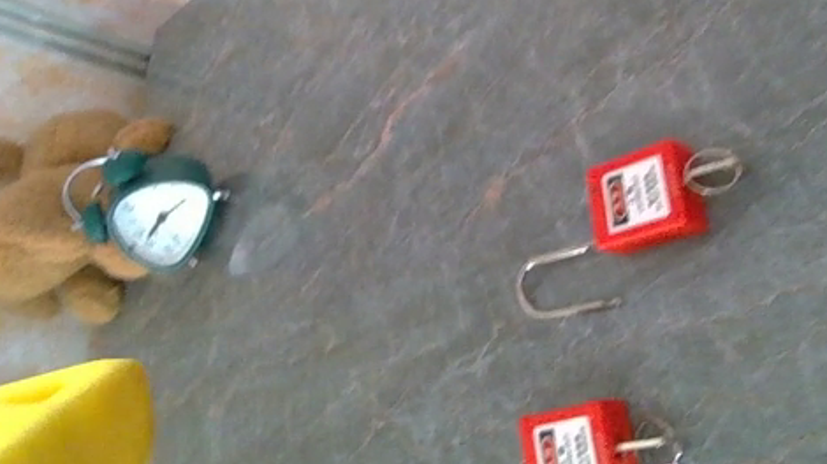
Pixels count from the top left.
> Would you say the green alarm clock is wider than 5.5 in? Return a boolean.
False
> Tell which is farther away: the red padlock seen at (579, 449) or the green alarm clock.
green alarm clock
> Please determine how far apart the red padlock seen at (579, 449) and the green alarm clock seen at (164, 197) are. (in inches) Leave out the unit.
16.4
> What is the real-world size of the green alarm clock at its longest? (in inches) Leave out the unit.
4.9
